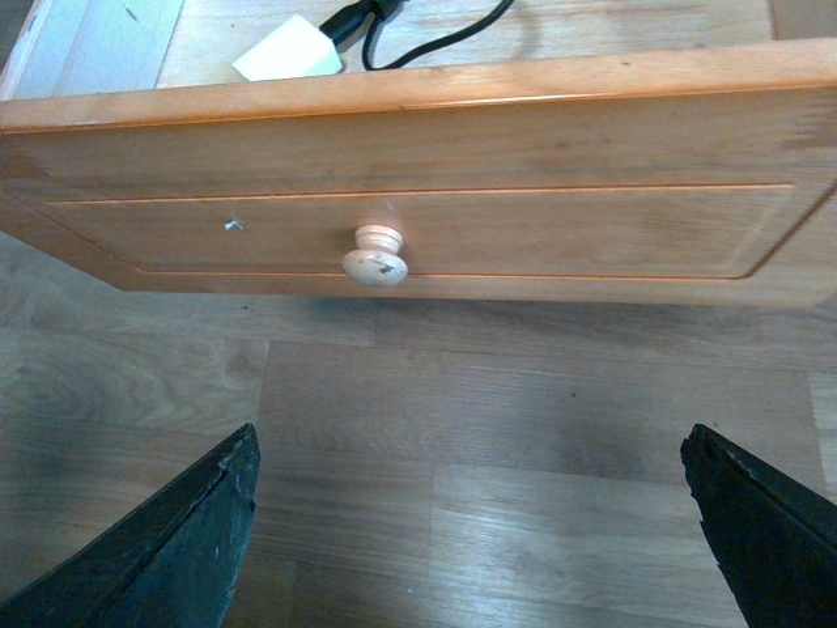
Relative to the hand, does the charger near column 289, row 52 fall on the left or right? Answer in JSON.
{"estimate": "left"}
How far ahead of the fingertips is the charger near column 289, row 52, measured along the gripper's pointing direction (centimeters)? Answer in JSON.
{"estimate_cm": 23}
